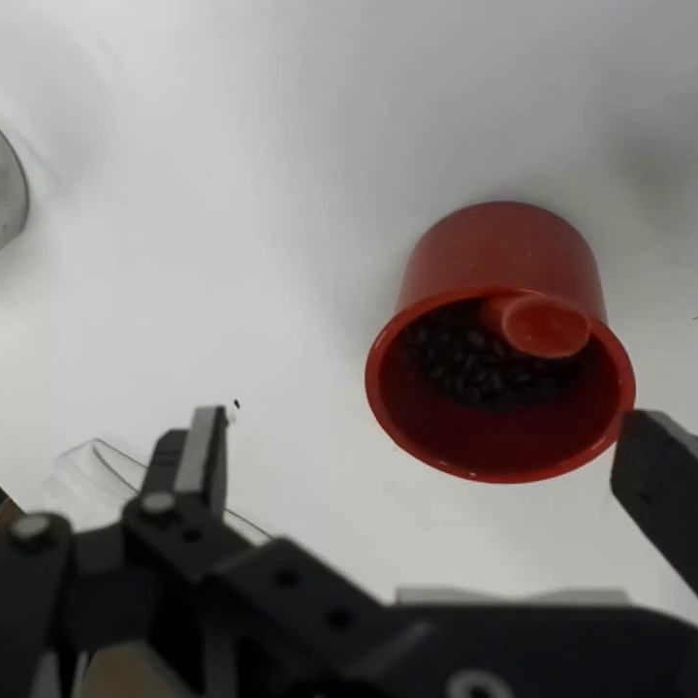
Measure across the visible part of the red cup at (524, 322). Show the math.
True size ≈ 11.1 cm
Edges: (458, 476), (568, 223)
Size in pixels = √((568 - 458)² + (476 - 223)²) = 276 px
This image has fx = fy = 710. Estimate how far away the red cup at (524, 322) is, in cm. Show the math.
Depth = focal length × true size / size in pixels = 710 × 11.1 / 276 = 28.6 cm
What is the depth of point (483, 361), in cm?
30.8
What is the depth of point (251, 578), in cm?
9.2
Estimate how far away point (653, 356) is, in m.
0.328
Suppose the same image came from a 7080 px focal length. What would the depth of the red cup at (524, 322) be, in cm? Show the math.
Depth = focal length × true size / size in pixels = 7080 × 11.1 / 276 = 284.7 cm
